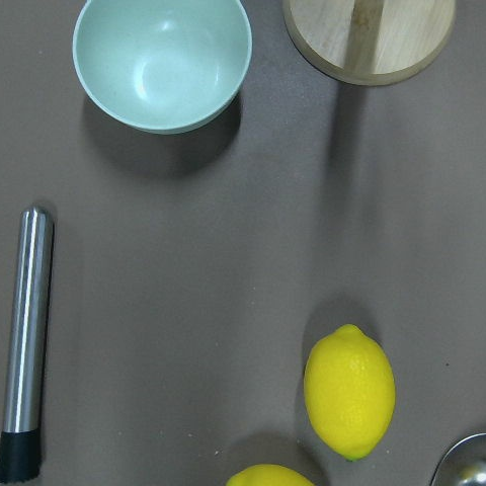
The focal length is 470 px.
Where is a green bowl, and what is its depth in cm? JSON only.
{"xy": [162, 65], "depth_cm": 40.0}
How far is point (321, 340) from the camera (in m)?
0.343
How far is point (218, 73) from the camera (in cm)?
39.4
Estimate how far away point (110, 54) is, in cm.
37.9
